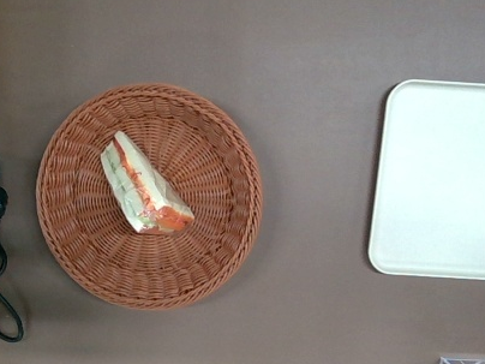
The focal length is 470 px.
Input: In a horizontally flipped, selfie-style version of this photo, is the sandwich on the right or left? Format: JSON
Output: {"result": "right"}
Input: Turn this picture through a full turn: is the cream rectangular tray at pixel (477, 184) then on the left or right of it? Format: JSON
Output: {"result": "right"}
